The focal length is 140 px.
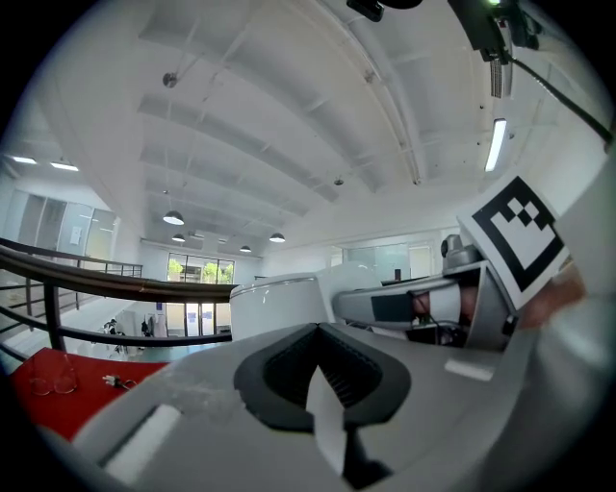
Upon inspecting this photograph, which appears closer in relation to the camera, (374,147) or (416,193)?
(374,147)

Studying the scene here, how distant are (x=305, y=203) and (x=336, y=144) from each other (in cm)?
283.6

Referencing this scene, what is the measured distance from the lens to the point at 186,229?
5.185m

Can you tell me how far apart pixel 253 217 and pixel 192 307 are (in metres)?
5.502

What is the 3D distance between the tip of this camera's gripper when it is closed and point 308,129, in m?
2.961

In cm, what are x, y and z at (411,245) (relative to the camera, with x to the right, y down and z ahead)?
(392.9, -16.6, 519.0)

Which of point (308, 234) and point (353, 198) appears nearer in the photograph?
point (353, 198)

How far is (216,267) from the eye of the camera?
6490mm

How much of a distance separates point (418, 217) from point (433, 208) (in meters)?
0.455

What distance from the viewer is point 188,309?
5.565m

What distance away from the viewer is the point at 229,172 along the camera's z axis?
346.5 cm

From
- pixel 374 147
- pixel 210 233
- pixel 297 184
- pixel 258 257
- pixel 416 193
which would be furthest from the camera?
pixel 258 257

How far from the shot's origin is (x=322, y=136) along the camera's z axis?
2.283m

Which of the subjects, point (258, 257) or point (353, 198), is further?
point (258, 257)

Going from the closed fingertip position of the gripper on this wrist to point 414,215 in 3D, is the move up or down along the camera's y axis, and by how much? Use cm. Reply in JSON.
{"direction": "up", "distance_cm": 90.7}

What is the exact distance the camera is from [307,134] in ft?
8.029

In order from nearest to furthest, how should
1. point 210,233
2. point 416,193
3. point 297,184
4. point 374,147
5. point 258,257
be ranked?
point 374,147 → point 416,193 → point 297,184 → point 210,233 → point 258,257

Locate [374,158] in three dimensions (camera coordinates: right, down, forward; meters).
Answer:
(1.385, -2.059, 2.811)

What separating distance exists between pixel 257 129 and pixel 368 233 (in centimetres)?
368.7

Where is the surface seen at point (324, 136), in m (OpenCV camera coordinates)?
(0.220, -2.102, 2.310)

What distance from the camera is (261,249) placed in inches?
298.87

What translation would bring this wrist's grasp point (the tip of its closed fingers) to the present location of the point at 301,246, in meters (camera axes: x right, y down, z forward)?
(-0.450, -0.177, 5.612)

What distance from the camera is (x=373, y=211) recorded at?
154.72 inches

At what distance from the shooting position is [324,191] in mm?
4402

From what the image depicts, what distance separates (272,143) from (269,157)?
1.372 ft

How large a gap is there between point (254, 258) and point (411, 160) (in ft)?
24.908

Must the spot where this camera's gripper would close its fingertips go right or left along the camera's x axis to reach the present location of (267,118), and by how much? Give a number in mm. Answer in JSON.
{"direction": "left", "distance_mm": 849}
